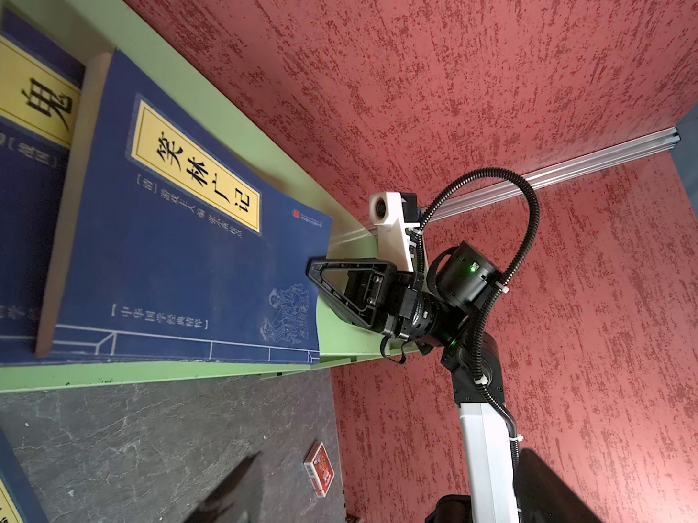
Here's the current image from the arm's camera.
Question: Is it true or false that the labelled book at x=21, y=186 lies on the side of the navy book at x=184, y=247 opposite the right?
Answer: True.

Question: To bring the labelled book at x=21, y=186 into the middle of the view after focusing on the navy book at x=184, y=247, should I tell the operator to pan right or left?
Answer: Left.

